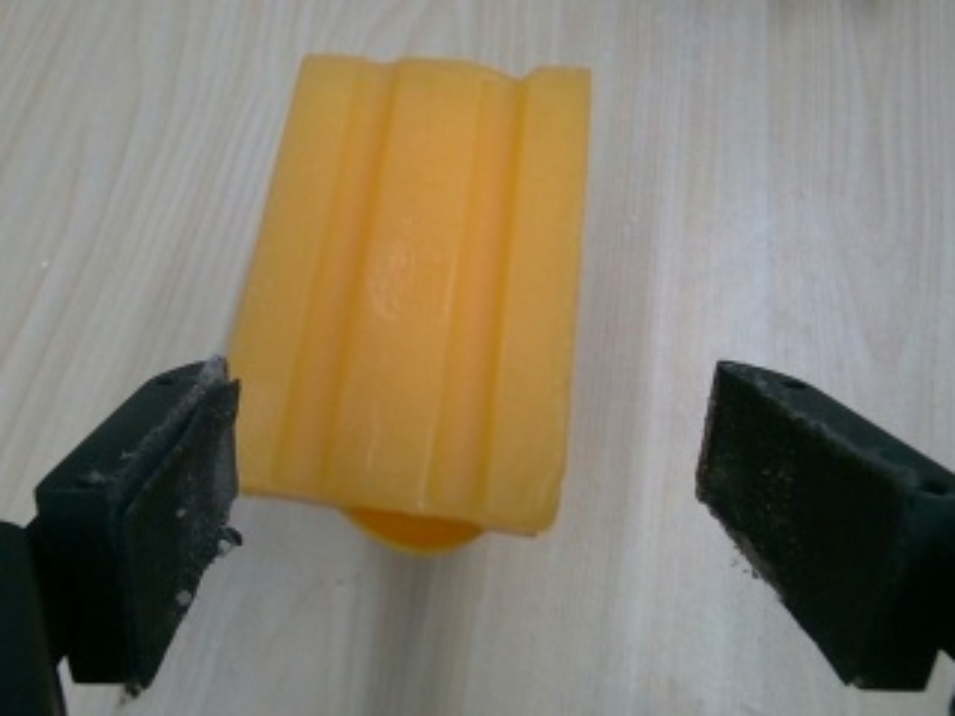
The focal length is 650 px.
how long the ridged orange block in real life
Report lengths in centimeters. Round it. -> 11cm.
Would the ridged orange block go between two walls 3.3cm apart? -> No.
